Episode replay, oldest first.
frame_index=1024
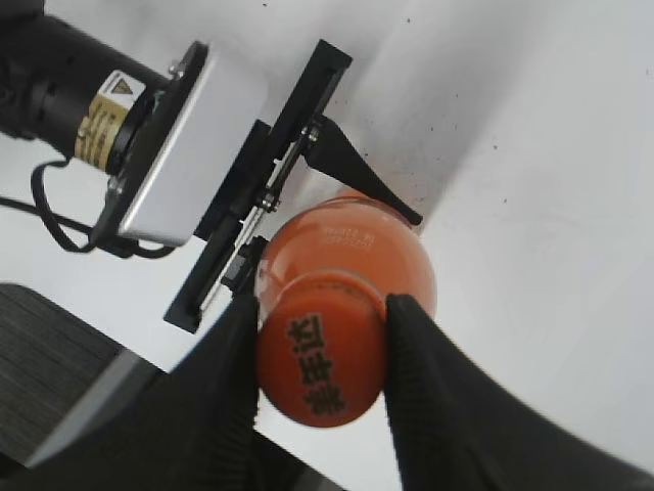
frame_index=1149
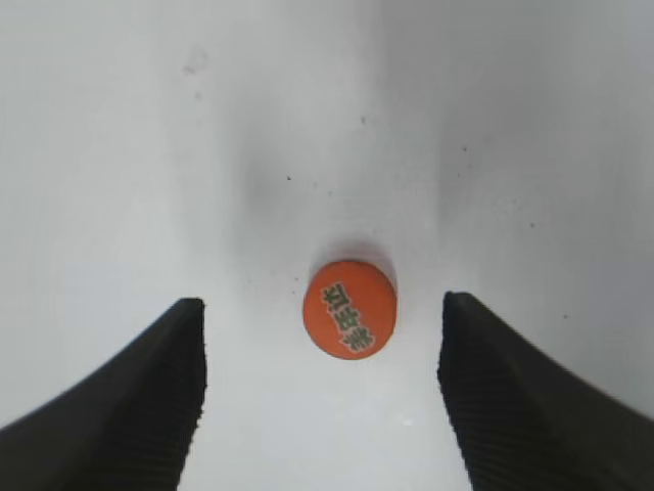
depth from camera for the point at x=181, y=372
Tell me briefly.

Somewhere near 10.1 centimetres.

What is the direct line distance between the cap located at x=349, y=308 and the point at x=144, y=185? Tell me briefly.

Just about 7.2 centimetres.

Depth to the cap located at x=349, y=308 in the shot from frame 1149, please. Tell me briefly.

Looks like 13.5 centimetres.

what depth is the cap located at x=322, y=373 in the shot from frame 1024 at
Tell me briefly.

Close to 10.1 centimetres.

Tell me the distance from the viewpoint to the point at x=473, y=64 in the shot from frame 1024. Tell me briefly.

Maybe 32.0 centimetres.

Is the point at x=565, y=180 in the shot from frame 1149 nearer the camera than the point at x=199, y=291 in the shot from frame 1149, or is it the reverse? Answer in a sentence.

The point at x=565, y=180 in the shot from frame 1149 is closer to the camera.

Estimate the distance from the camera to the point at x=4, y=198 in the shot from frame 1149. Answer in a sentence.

That's 16.1 centimetres.

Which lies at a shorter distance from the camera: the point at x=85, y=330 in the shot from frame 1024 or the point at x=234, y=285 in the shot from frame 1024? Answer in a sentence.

The point at x=234, y=285 in the shot from frame 1024 is closest.

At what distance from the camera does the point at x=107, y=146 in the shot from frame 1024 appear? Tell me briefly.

Close to 21.7 centimetres.

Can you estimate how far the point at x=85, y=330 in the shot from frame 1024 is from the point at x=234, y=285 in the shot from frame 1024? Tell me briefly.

About 112.4 centimetres.

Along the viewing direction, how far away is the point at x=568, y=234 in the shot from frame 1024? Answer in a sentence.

I'd estimate 32.1 centimetres.

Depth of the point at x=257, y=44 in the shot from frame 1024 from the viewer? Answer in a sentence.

It's about 33.8 centimetres away.

